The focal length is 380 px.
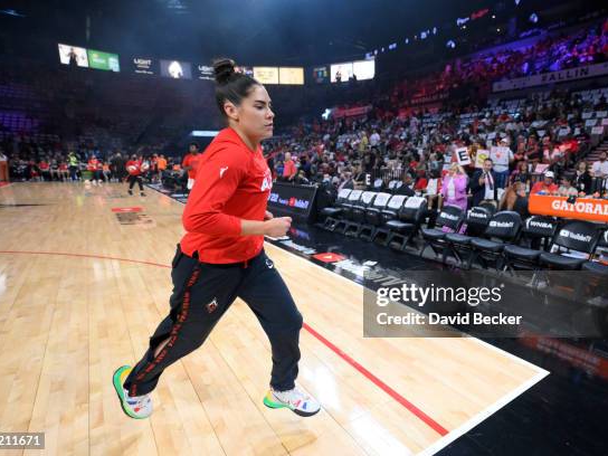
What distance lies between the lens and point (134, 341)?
9.60 ft

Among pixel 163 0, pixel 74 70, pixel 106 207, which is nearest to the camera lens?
pixel 106 207

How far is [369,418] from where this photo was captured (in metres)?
2.08

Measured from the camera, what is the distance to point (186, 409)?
213cm

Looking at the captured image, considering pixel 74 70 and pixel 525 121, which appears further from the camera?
pixel 74 70

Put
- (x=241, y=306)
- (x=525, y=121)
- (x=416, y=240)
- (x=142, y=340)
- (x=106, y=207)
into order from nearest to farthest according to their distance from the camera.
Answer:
(x=142, y=340) → (x=241, y=306) → (x=416, y=240) → (x=106, y=207) → (x=525, y=121)

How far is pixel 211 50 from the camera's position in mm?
25884

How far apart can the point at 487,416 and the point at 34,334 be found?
3.31 meters

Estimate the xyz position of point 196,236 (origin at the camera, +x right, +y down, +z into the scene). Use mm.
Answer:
(-466, 36, 1620)

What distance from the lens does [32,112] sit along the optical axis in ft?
72.4

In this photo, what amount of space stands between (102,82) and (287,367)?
93.8 feet

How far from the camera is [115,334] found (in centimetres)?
304

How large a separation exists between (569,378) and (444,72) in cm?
2329

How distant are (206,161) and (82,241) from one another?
5.90 metres

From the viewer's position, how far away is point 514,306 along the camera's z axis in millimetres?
3667

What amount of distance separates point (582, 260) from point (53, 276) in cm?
577

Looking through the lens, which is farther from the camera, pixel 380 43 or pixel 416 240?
pixel 380 43

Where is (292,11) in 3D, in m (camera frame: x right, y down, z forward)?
(-0.73, -13.27, 23.09)

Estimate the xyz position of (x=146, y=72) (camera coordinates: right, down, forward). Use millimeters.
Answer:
(-9794, -9718, 23394)

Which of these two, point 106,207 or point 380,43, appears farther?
point 380,43

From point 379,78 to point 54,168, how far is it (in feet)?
69.5

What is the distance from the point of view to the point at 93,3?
1932 centimetres

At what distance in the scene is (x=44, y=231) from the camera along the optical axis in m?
7.06
